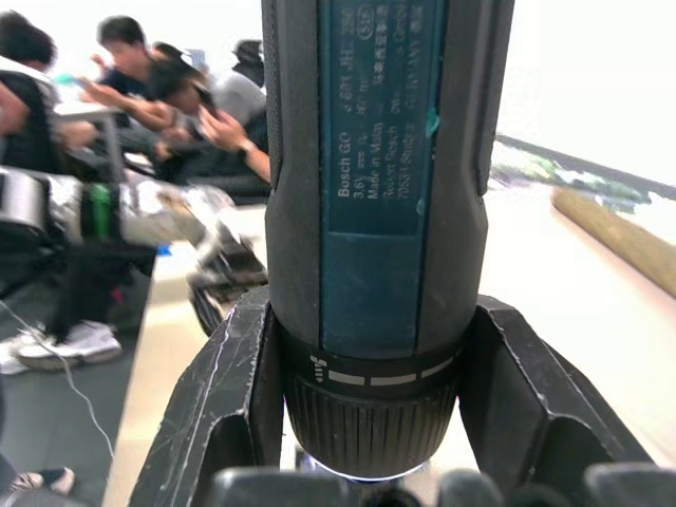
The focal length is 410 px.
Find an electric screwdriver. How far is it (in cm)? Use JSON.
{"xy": [386, 87], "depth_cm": 5.5}
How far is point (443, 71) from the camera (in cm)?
5.4
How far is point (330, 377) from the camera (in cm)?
7.0
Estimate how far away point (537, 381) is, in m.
0.060
